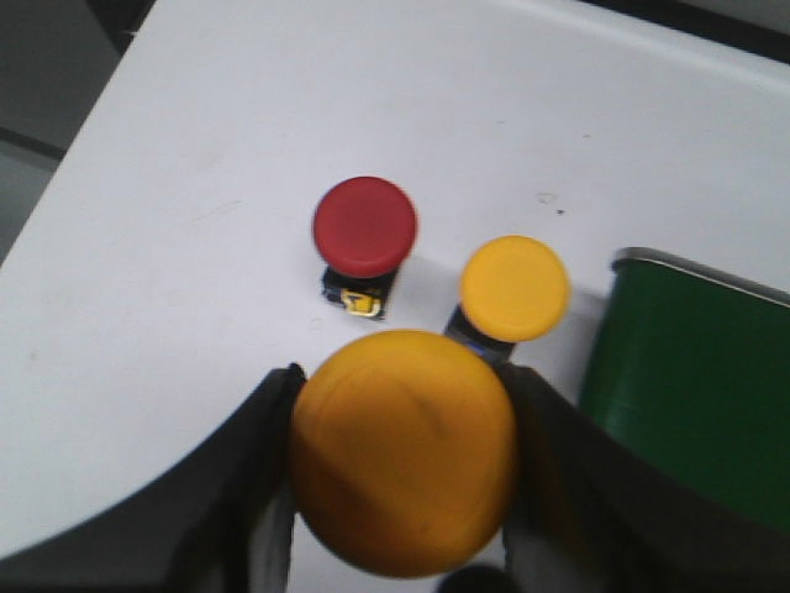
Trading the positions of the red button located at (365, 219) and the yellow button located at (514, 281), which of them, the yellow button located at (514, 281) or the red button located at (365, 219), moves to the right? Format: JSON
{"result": "the red button"}
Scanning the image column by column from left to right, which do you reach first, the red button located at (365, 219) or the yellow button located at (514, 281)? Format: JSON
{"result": "the red button"}
